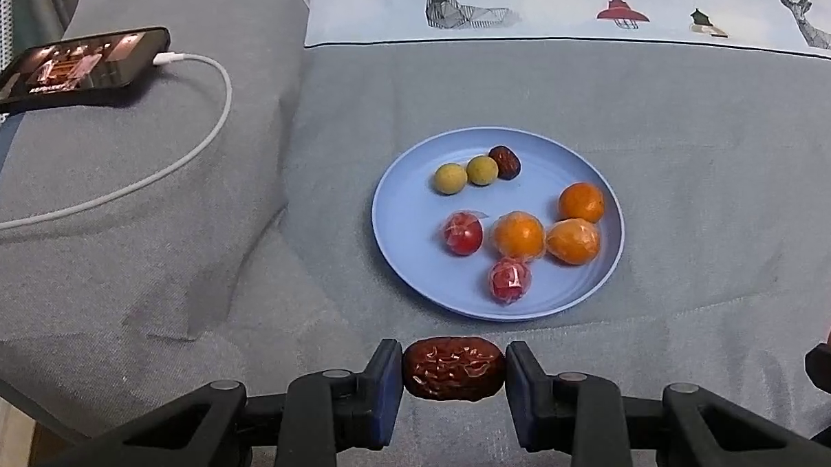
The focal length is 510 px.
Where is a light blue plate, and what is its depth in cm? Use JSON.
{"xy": [408, 211], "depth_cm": 41.4}
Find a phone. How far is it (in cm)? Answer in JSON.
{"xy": [106, 68], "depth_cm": 27.6}
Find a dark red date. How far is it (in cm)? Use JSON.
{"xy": [446, 369], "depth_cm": 13.7}
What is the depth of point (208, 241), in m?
0.273
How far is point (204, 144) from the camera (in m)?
0.248
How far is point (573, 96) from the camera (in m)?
0.538
